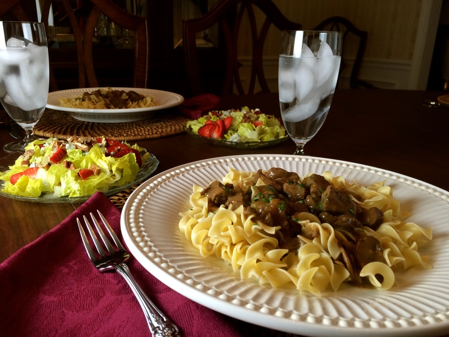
the burgundy cloth napkin seen at [199, 105] vs the spot at [96, 174] farther:
the burgundy cloth napkin seen at [199, 105]
the spot at [293, 116] vs the white ceramic plate seen at [115, 114] farther:
the white ceramic plate seen at [115, 114]
the woven placemat seen at [109, 129] vs the spot at [419, 212] farther:
the woven placemat seen at [109, 129]
sensor-to-spot at [3, 53] distance:
85 cm
distance from the spot at [419, 212] to the woven placemat seen at [109, 129]:
59 cm
dist the white ceramic plate seen at [115, 114] to the spot at [96, 174]:
30 cm
